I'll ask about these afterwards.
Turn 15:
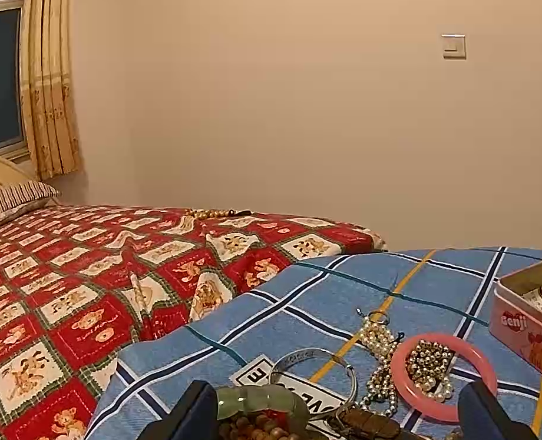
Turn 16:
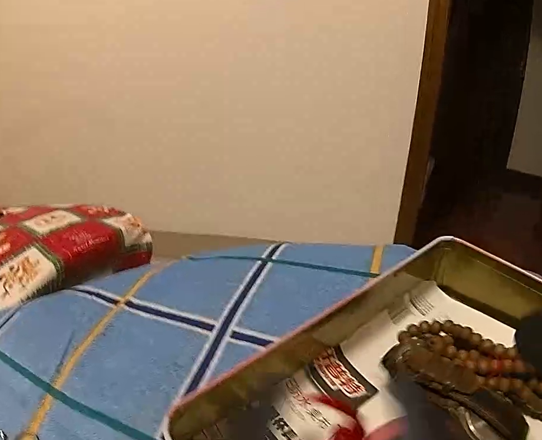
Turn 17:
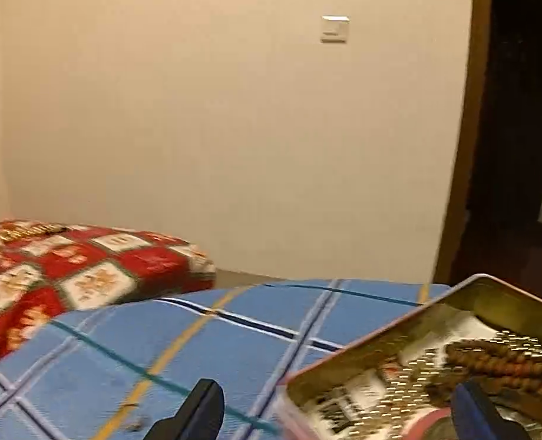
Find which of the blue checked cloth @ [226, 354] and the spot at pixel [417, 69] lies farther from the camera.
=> The spot at pixel [417, 69]
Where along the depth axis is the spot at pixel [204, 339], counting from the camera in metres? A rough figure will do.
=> 0.25m
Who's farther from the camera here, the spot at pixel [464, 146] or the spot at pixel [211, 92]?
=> The spot at pixel [211, 92]
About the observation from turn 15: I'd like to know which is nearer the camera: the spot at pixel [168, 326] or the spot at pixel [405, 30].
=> The spot at pixel [168, 326]
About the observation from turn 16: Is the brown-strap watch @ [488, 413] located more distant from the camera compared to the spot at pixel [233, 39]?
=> No
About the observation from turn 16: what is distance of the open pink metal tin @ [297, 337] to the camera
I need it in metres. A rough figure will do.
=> 0.15m
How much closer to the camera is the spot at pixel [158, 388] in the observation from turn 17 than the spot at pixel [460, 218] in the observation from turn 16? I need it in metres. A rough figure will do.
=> 1.64m
